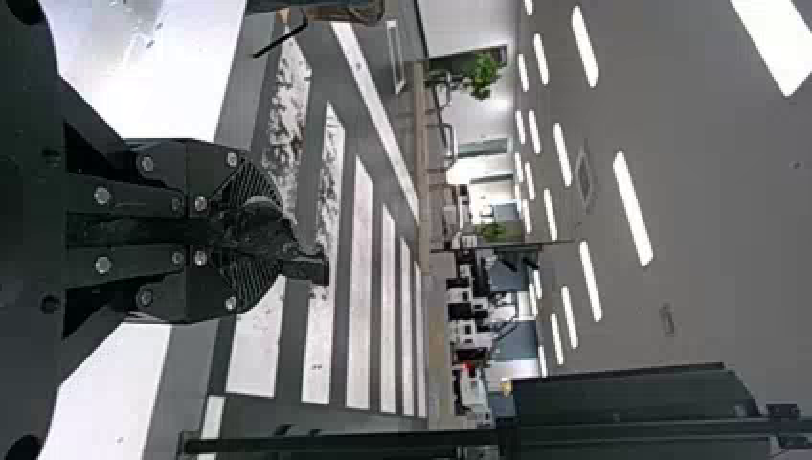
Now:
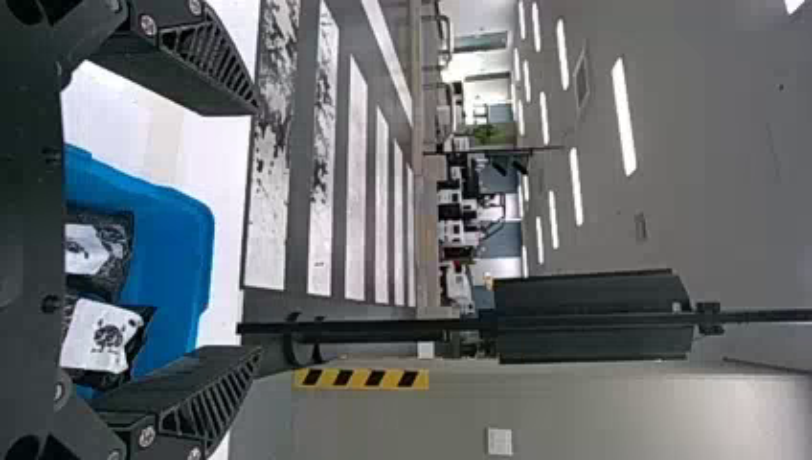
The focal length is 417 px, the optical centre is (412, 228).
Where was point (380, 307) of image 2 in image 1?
[386, 418]
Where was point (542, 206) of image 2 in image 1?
[557, 302]
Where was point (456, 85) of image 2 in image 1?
[462, 187]
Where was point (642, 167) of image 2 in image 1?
[658, 257]
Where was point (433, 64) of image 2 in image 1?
[438, 166]
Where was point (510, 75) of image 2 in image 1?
[513, 177]
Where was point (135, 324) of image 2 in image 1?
out of view
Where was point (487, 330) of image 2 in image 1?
[508, 446]
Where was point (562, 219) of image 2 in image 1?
[578, 315]
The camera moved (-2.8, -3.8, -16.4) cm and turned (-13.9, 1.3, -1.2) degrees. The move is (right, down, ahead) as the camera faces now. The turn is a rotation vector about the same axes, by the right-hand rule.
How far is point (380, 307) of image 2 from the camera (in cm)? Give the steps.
Same point in image 1: (386, 418)
Lens distortion: small
Without the rotation = (386, 418) rotated by (13.9, -1.3, 1.2) degrees = (376, 306)
Disparity in x = 376 - 380 = -4 px, too small to triangulate
Depth by eye: about 451.5 cm
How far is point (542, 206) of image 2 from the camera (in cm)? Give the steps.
Same point in image 1: (557, 302)
Lens distortion: small
Without the rotation = (557, 302) rotated by (13.9, -1.3, 1.2) degrees = (544, 203)
Disparity in y = 203 - 206 = -3 px, too small to triangulate
Depth by eye: about 938.6 cm
